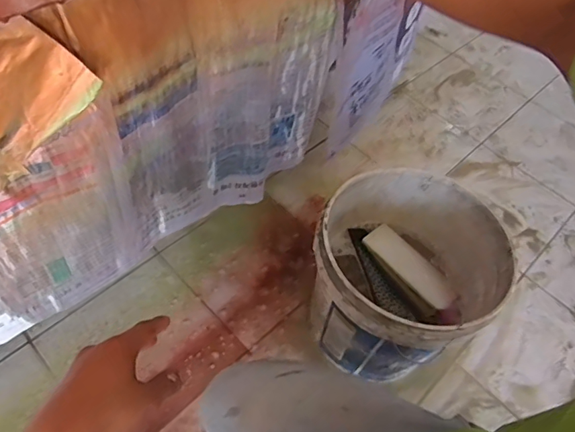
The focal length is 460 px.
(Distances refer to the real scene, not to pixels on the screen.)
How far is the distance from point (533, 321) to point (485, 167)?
46.8 centimetres

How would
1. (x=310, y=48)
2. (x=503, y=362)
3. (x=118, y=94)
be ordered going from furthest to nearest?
(x=503, y=362), (x=310, y=48), (x=118, y=94)

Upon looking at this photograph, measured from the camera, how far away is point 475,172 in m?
1.311

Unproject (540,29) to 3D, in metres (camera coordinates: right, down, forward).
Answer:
(0.166, -0.122, 0.307)

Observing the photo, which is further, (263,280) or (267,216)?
(267,216)

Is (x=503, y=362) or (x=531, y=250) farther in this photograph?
(x=531, y=250)

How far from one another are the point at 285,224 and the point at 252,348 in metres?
0.311

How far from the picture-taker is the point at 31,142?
0.405 m

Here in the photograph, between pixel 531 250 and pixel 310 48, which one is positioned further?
pixel 531 250

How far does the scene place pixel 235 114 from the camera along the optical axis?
0.594 m

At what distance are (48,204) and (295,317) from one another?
0.606 m

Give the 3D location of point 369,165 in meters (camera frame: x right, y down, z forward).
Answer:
(0.229, -0.140, 1.290)

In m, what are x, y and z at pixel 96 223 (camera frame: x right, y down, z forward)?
(-0.216, 0.008, 0.516)

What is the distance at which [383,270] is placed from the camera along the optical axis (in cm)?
85.9

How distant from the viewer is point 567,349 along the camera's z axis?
3.358ft

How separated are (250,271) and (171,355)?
250mm

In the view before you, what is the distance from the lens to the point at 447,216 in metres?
0.861

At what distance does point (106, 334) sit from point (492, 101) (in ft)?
4.451

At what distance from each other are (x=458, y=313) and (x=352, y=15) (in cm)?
53.9

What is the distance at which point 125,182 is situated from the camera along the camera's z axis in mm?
516

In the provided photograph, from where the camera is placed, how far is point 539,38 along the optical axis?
1.020 feet

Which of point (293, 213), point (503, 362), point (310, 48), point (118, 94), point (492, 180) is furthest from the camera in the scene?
point (492, 180)

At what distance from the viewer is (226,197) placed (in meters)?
0.711
